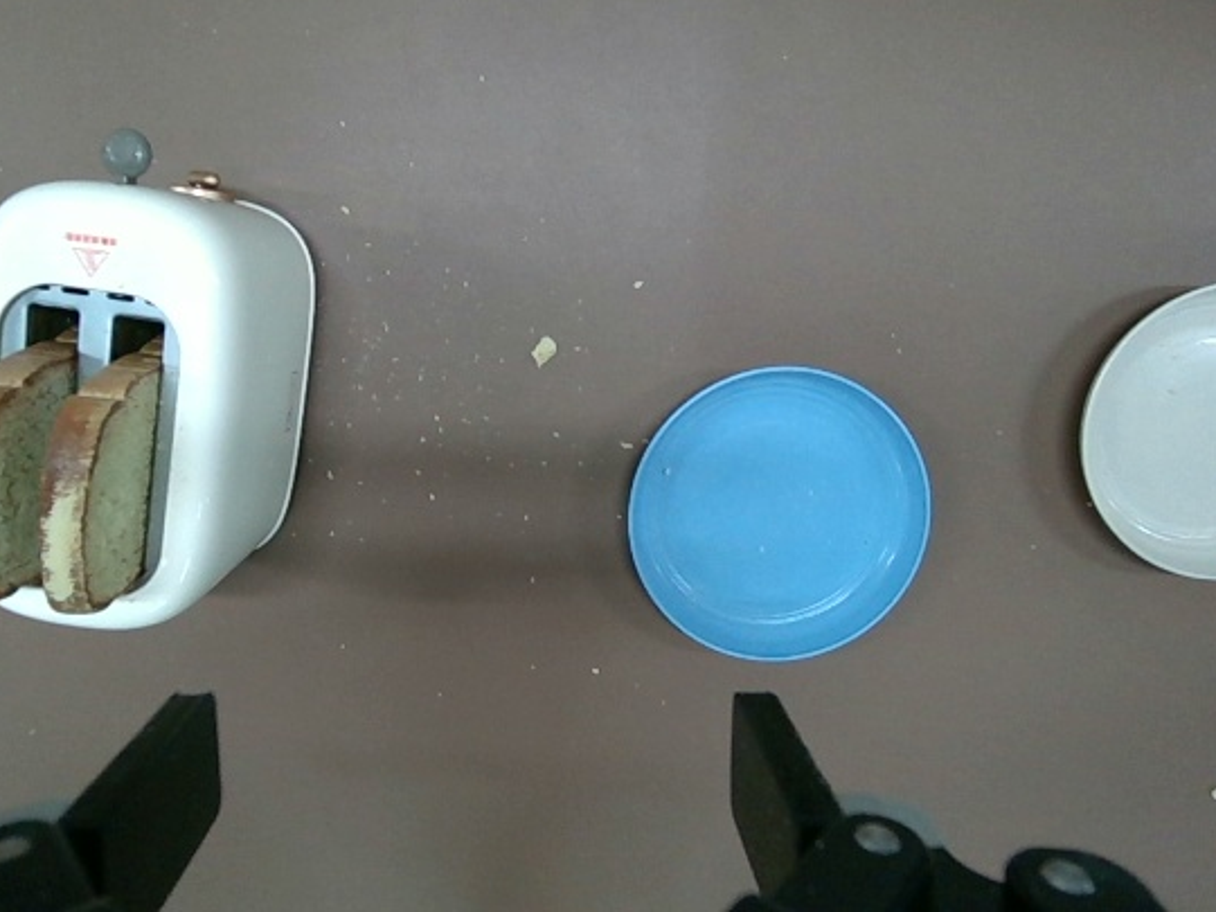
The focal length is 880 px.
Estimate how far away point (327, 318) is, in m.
0.576
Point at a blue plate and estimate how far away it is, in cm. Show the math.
Pixel: (782, 485)
Edges: (629, 513), (928, 513)
Size in pixels = 928 - 629 = 299 px
Physical size ≈ 19.7 cm
Distance = focal length · physical size / size in pixels = 880 · 19.7 / 299 = 58.0 cm
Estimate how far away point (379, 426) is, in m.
0.586
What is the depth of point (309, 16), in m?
0.552
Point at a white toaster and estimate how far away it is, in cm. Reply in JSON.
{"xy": [127, 264], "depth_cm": 41.2}
